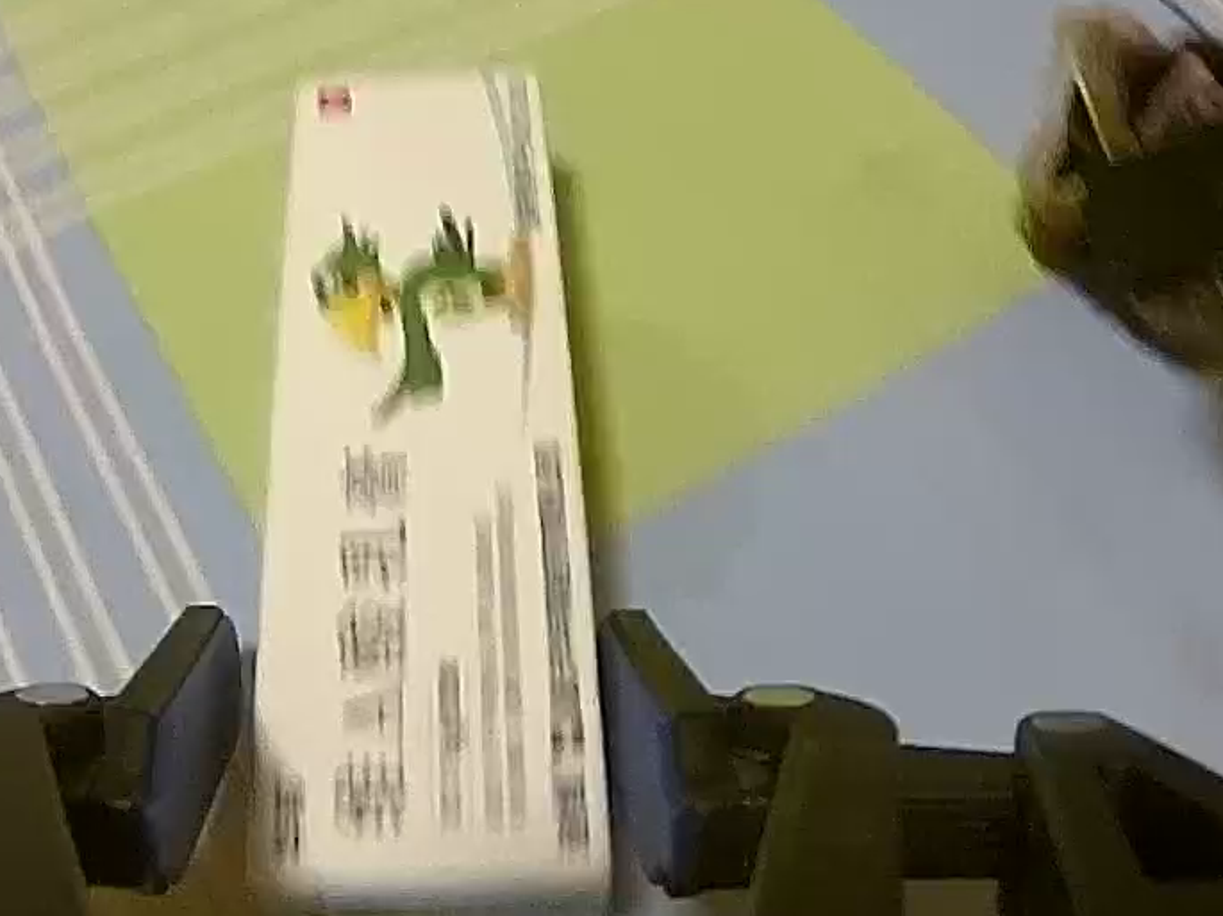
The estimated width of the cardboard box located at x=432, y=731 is 3.7 centimeters.
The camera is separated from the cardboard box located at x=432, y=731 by 13.6 centimeters.
